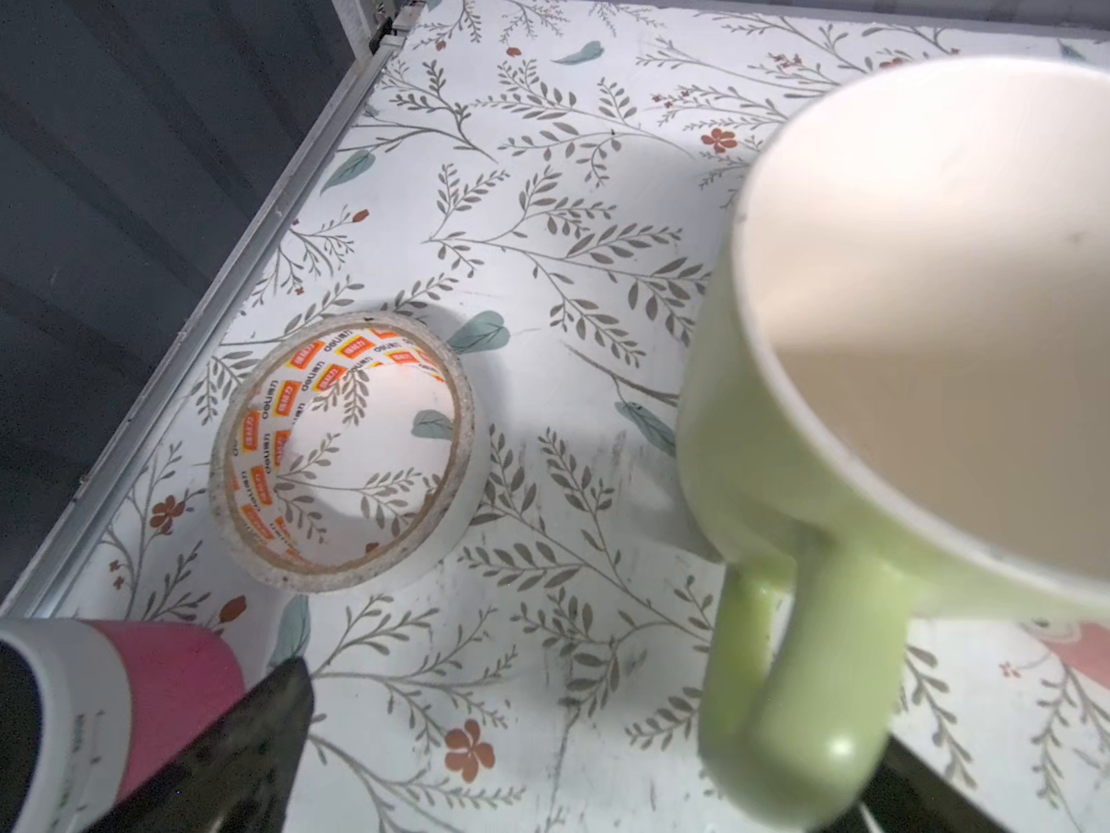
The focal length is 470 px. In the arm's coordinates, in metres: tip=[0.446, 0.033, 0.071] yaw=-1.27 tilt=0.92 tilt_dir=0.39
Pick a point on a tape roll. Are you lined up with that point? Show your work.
Tape roll: at (345, 450)
Where the gripper would land if lowered vertically: (558, 677)
Error right in the image: about -0.079 m
Error up in the image: about 0.073 m
Image right, in the arm's axes = (cos(yaw), sin(yaw)) = (cos(-1.27), sin(-1.27)) = (0.296, -0.955)
Image up, in the arm's axes = (-sin(yaw), cos(yaw)) = (0.955, 0.296)
Move = error right * image right + error up * image up = -0.079 * (0.296, -0.955) + 0.073 * (0.955, 0.296) = (0.046, 0.097) m
Target = tip + move = (0.446, 0.033) + (0.046, 0.097) = (0.492, 0.130) m
Length of the move = sqrt(0.046^2 + 0.097^2) = 0.107 m
Lined up (within 0.02 m)? 0.107 >= 0.02, so no
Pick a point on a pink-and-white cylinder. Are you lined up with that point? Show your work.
Pink-and-white cylinder: at (91, 713)
Where the gripper would land if lowered vertically: (558, 677)
Error right in the image: about -0.101 m
Error up in the image: about -0.004 m
Image right, in the arm's axes = (cos(yaw), sin(yaw)) = (cos(-1.27), sin(-1.27)) = (0.296, -0.955)
Image up, in the arm's axes = (-sin(yaw), cos(yaw)) = (0.955, 0.296)
Move = error right * image right + error up * image up = -0.101 * (0.296, -0.955) + (-0.004) * (0.955, 0.296) = (-0.034, 0.095) m
Target = tip + move = (0.446, 0.033) + (-0.034, 0.095) = (0.412, 0.128) m
Length of the move = sqrt((-0.034)^2 + 0.095^2) = 0.101 m
Lined up (within 0.02 m)? 0.101 >= 0.02, so no
